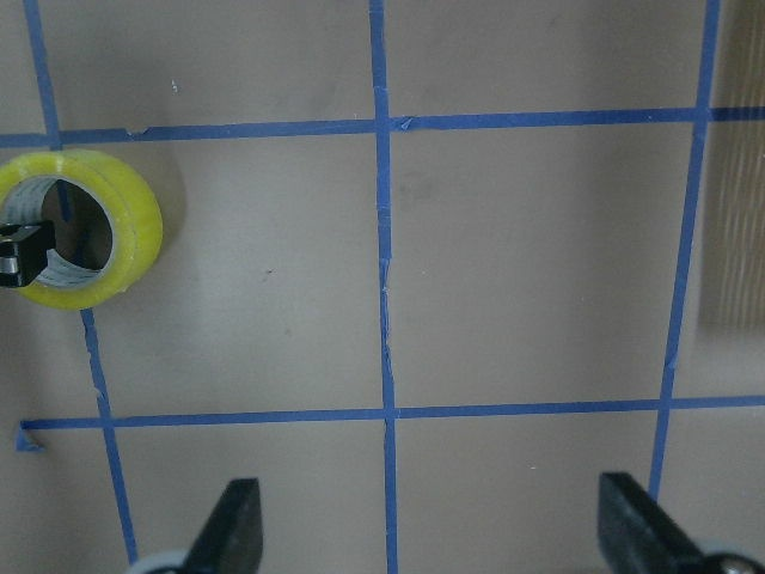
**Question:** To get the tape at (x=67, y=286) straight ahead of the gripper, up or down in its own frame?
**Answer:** up

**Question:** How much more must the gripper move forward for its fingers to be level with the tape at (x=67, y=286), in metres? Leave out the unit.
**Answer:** 0.249

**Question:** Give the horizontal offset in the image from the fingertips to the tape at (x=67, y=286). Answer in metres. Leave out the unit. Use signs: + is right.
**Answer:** -0.248

